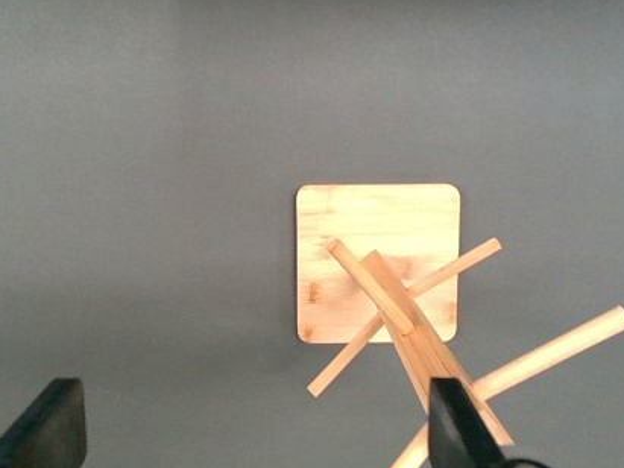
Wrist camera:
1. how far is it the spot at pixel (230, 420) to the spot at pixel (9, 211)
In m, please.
0.312 m.
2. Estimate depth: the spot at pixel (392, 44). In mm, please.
569 mm.
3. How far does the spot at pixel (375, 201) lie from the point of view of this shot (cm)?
58.3 cm.
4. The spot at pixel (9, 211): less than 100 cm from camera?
Yep.
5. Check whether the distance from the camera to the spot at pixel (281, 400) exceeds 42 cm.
Yep.
